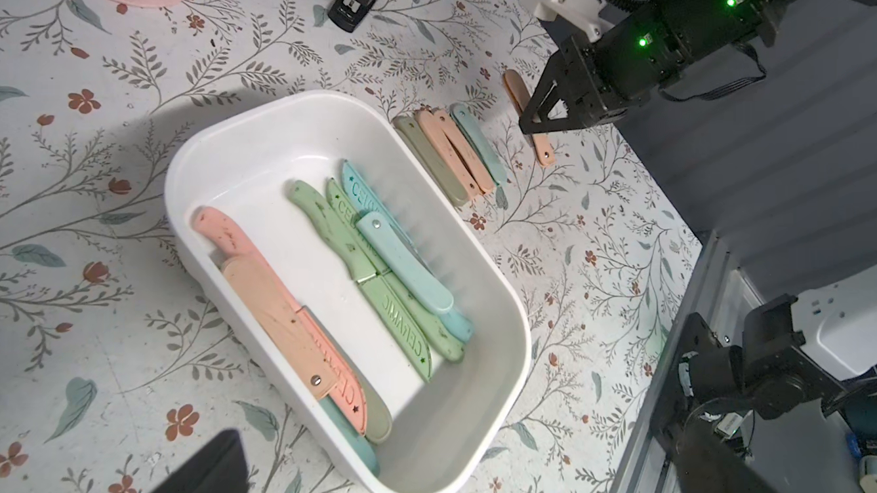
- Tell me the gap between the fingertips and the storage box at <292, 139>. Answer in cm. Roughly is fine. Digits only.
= 28
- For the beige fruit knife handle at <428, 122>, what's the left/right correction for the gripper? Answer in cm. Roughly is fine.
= left: 3
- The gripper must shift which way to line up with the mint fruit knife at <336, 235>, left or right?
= left
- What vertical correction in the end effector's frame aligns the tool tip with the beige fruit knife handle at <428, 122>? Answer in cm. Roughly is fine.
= down: 5
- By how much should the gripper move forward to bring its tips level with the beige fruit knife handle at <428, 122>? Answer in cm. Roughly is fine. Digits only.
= 37
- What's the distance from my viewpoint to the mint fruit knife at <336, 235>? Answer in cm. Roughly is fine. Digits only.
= 33
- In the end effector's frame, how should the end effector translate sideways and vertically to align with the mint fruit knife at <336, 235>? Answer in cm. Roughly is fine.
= left: 9, then down: 8
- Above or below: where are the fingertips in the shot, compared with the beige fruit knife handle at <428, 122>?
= below
